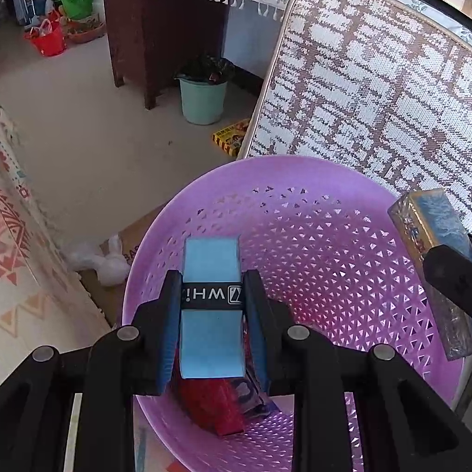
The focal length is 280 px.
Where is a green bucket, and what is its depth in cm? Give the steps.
Pixel: (203, 101)
Edges: (181, 101), (223, 104)
Size in pixels = sqrt((223 - 181)^2 + (104 - 101)^2) = 42 px
Real size: about 20.0 cm
Distance = focal length * real size / size in pixels = 280 * 20.0 / 42 = 133.3 cm
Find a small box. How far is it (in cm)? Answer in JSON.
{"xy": [229, 138], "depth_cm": 128.1}
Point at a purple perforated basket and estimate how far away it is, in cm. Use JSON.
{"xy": [311, 221], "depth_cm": 22.5}
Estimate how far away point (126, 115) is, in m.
1.40
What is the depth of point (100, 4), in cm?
201.5
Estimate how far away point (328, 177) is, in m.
0.19
